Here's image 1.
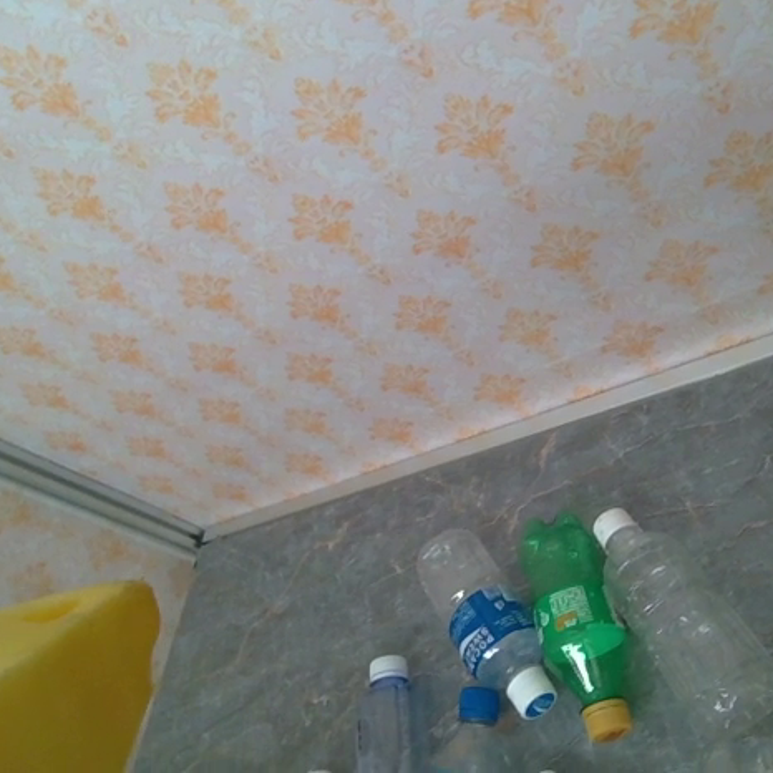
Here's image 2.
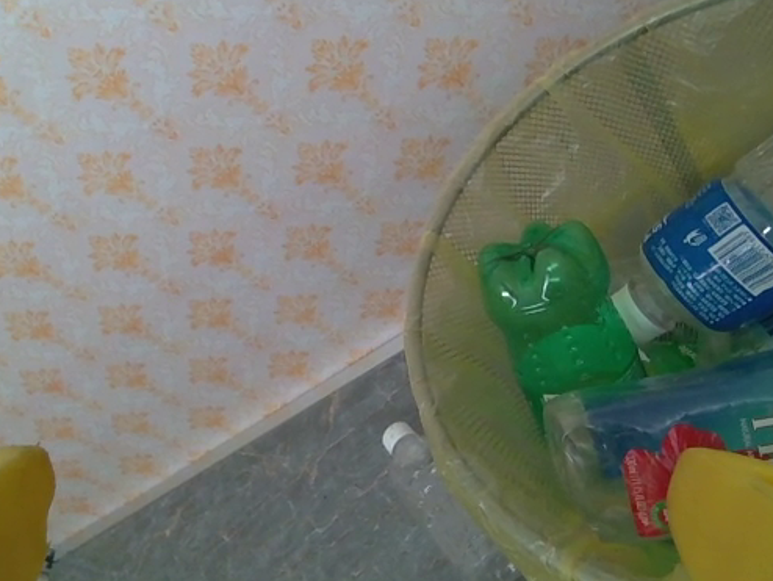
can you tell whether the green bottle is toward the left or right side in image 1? right
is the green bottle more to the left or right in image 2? right
